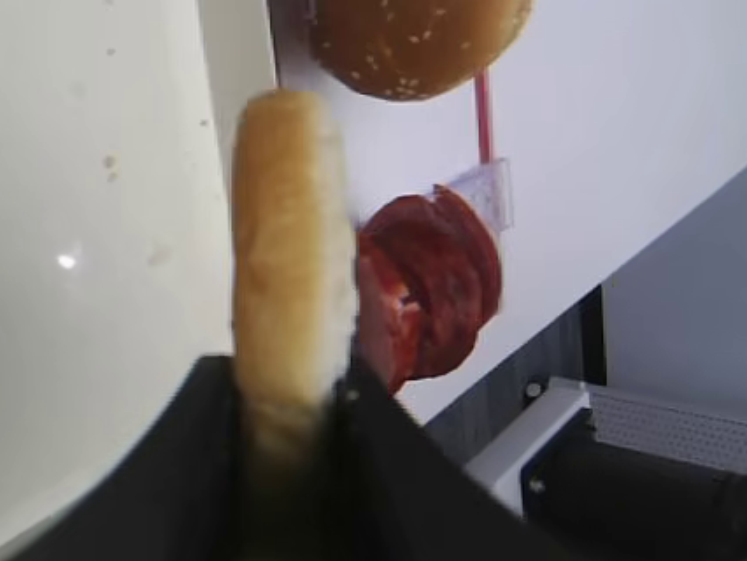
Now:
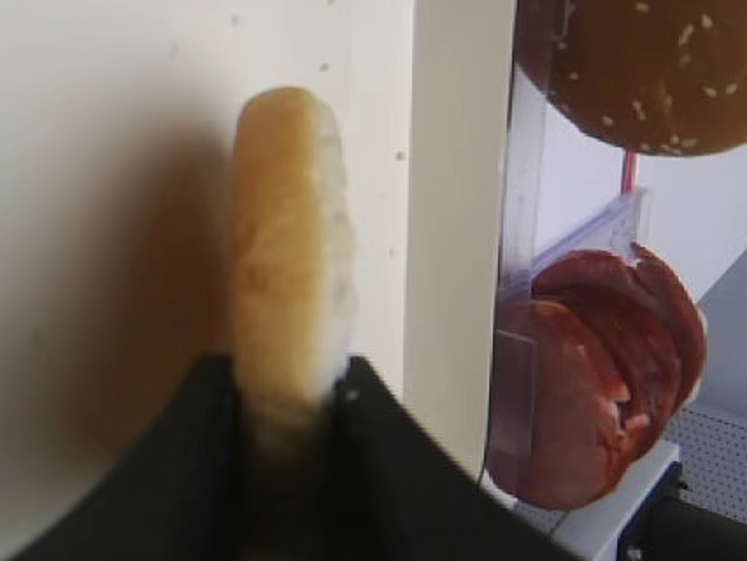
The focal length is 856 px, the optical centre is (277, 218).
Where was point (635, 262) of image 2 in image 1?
[434, 197]
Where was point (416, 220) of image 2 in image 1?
[228, 171]
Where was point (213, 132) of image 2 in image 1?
[9, 94]
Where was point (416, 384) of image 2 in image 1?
hidden
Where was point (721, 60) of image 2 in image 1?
[414, 13]
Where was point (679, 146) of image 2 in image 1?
[408, 86]
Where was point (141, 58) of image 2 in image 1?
out of view
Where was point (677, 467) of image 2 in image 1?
[585, 412]
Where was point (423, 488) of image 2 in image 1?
on the gripper
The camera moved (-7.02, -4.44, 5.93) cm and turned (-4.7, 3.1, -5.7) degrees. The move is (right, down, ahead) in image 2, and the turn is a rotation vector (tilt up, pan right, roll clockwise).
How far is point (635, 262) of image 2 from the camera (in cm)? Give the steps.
Match in image 1: (434, 197)
Lens distortion: small
With the camera's turn undone = (434, 197) rotated by (4.7, -3.1, 5.7) degrees = (392, 140)
Disparity in x = 392 − 635 = -243 px
Pixels from centre = 392 − 277 = 115 px
Depth = (focal length × move right − pixels from centre × move ahead) / disparity = (856 × (-7.02) − 115 × 5.93) / (-243) = (-6009.12 − 681.95) / (-243) = -6691.07 / (-243) = 27.5 cm
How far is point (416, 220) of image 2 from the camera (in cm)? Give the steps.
Match in image 1: (228, 171)
Lens distortion: small
With the camera's turn undone = (228, 171) rotated by (4.7, -3.1, 5.7) degrees = (189, 93)
Disparity in x = 189 − 416 = -227 px
Pixels from centre = 189 − 277 = -88 px
Depth = (focal length × move right − pixels from centre × move ahead) / disparity = (856 × (-7.02) − (-88) × 5.93) / (-227) = (-6009.12 − (-521.84)) / (-227) = -5487.28 / (-227) = 24.2 cm
